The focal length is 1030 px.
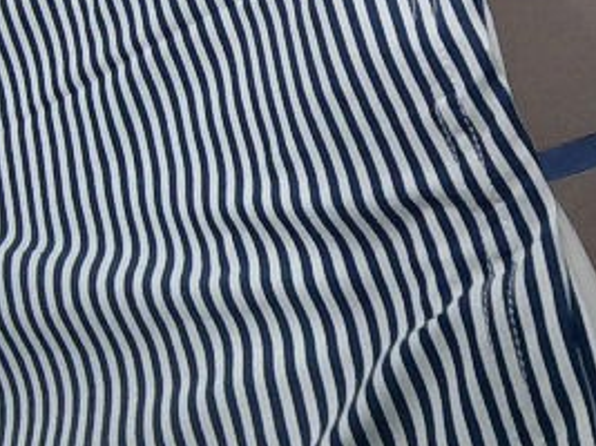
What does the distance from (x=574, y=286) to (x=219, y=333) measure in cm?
10.9

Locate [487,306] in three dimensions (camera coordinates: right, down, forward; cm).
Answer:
(4.7, 2.1, 25.4)

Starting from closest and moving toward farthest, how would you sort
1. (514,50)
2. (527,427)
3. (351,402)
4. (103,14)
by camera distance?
(527,427), (351,402), (514,50), (103,14)

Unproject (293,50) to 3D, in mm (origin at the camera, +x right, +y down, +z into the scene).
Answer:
(-1, -55, 329)

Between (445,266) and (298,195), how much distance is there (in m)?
0.055

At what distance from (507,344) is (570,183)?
5.3 cm

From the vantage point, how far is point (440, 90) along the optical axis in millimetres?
289

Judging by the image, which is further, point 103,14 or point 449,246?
point 103,14

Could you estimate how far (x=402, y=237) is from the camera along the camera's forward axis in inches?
11.14

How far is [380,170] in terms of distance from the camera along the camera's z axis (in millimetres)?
292

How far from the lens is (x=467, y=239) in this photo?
0.271 m

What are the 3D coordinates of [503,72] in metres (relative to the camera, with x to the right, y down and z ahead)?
(0.057, -0.042, 0.285)

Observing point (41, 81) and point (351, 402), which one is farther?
point (41, 81)

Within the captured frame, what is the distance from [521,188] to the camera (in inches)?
10.50

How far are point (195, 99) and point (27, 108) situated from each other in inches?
3.01

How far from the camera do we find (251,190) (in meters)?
0.317

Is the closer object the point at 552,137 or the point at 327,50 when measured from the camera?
the point at 552,137

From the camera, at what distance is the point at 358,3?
320 millimetres

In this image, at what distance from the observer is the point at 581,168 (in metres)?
0.272

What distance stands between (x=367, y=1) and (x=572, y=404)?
5.73 inches

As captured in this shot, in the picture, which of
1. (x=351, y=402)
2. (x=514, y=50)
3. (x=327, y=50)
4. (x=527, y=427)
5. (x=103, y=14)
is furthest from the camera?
(x=103, y=14)

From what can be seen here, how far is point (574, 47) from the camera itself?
28.8 centimetres

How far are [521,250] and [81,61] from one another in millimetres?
196
